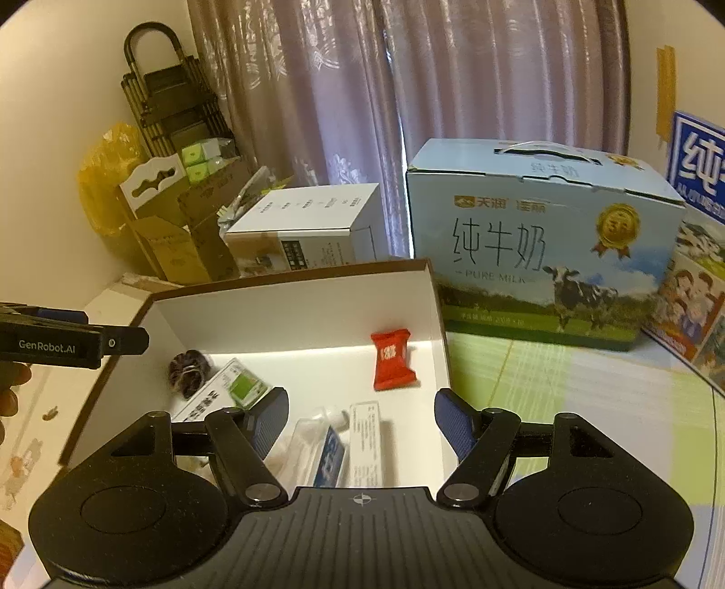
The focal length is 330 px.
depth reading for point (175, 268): 1110 millimeters
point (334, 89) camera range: 1139 millimeters
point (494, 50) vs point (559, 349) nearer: point (559, 349)
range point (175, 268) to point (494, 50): 1378 millimeters
